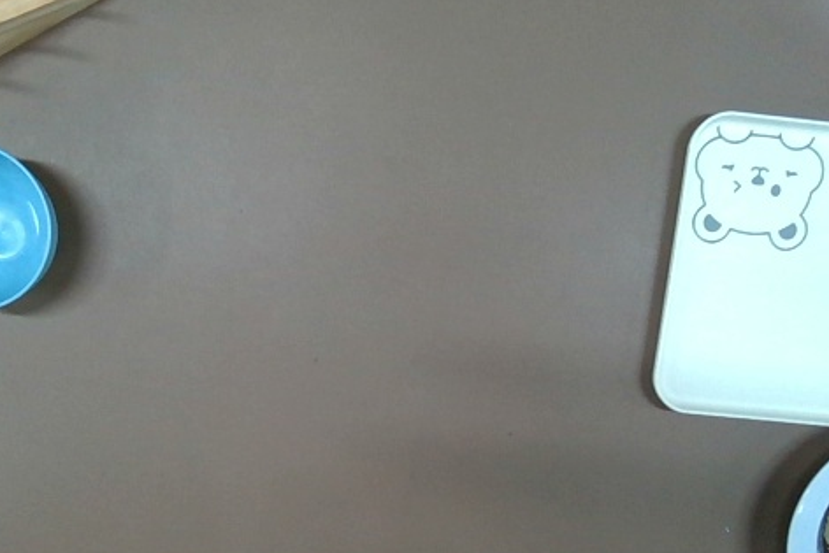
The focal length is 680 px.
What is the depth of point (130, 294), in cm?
60.6
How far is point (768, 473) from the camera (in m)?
0.63
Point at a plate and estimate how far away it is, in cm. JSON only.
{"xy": [787, 313], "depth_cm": 61.4}
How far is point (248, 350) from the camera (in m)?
0.61
